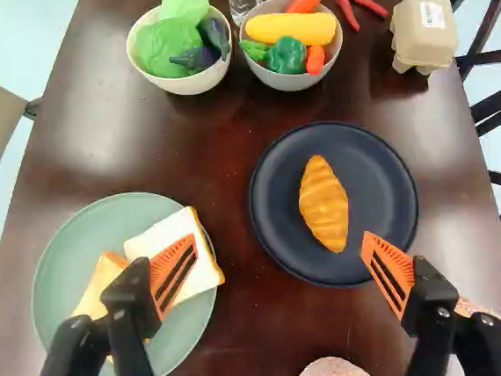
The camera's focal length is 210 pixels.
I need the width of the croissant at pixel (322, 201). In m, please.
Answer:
0.066
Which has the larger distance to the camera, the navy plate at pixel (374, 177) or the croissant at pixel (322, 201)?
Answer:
navy plate
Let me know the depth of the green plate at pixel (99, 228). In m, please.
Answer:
0.310
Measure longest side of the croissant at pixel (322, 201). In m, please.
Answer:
0.126
